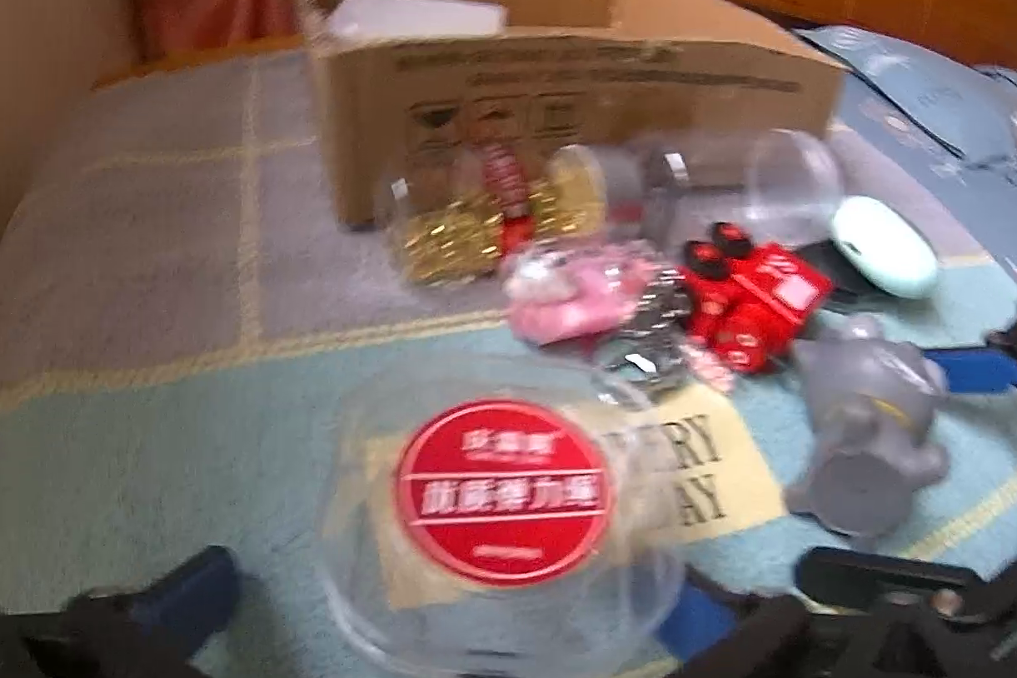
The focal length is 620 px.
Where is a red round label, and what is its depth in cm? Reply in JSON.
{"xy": [502, 488], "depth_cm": 11.9}
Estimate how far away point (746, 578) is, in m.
0.15
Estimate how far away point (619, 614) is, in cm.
10.7
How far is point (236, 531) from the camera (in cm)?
15.6
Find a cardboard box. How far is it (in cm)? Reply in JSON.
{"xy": [609, 48], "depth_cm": 19.6}
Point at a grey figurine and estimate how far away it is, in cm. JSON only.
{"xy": [872, 394], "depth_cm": 14.7}
